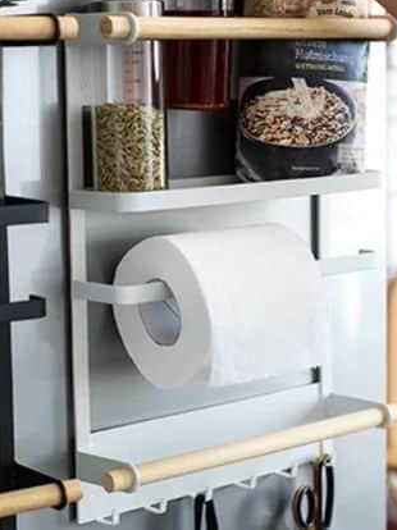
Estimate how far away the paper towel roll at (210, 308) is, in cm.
110.0
